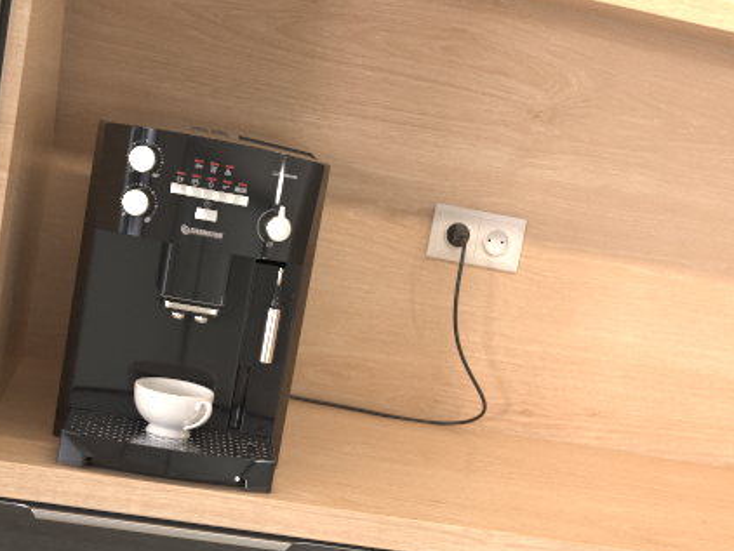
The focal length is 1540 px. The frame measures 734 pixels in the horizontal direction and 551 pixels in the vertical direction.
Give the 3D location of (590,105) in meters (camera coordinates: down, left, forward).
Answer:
(-0.26, -0.35, 2.40)

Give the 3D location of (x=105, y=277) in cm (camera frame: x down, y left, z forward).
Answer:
(0, 31, 190)

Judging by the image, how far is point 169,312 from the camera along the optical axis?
6.32 feet

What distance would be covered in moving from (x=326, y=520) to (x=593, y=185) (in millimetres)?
831

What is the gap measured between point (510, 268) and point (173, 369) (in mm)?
679

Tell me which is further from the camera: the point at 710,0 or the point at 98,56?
the point at 98,56

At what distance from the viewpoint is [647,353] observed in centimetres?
247

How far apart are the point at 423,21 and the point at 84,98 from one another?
1.67 feet

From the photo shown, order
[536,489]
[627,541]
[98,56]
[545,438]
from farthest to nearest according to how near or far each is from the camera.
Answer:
[545,438] → [98,56] → [536,489] → [627,541]

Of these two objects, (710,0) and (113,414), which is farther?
(710,0)

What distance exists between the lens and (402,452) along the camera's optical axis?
2.19 m

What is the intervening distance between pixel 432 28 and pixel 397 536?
2.80ft

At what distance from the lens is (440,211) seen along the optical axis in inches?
94.1

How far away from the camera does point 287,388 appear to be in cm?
196

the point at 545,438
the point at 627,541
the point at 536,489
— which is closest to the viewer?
the point at 627,541

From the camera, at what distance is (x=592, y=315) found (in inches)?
96.3

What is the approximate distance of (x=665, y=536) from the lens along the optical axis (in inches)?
78.1

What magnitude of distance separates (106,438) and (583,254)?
3.03 feet

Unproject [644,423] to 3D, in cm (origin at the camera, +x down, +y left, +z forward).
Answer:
(24, -45, 248)

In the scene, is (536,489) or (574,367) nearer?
(536,489)

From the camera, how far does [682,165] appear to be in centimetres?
243

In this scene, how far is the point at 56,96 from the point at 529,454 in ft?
2.82

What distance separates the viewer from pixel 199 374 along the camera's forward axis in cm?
194
